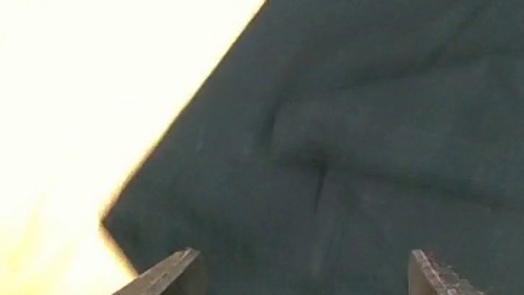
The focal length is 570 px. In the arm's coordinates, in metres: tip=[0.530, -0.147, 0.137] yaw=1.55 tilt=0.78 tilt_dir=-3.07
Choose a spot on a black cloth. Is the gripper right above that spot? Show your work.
Black cloth: at (511, 70)
Where the gripper would land: (335, 209)
Error right in the picture ≈ 0.076 m
Error up in the picture ≈ 0.060 m
Picture right, in the arm's axes = (cos(yaw), sin(yaw)) = (cos(1.55), sin(1.55)) = (0.021, 1.000)
Picture up, in the arm's axes = (-sin(yaw), cos(yaw)) = (-1.000, 0.021)
Move = error right · picture right + error up · picture up = 0.076 · (0.021, 1.000) + 0.060 · (-1.000, 0.021) = (-0.058, 0.077) m
Target = tip + move = (0.530, -0.147) + (-0.058, 0.077) = (0.472, -0.070) m
Distance to move = √((-0.058)² + 0.077²) = 0.096 m
Lined up (within 0.02 m)? 0.096 ≥ 0.02, so no
